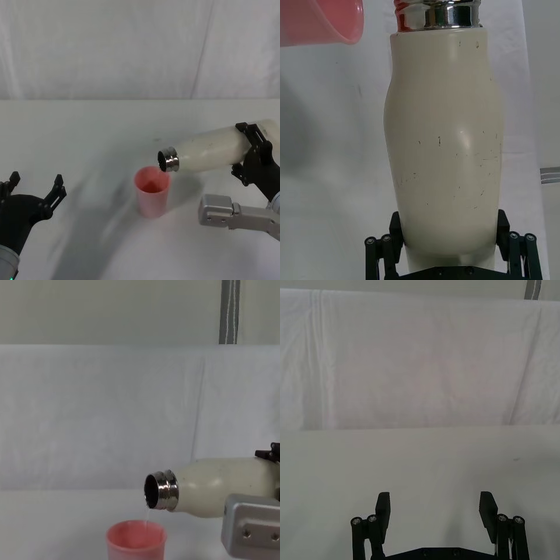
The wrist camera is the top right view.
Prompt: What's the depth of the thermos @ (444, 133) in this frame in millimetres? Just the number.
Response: 107

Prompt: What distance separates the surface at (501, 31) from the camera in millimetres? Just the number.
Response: 510

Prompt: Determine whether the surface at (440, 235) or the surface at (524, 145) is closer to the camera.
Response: surface at (440, 235)

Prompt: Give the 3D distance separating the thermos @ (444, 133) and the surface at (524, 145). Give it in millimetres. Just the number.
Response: 464

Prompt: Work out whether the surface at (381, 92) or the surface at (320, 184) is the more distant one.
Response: surface at (381, 92)

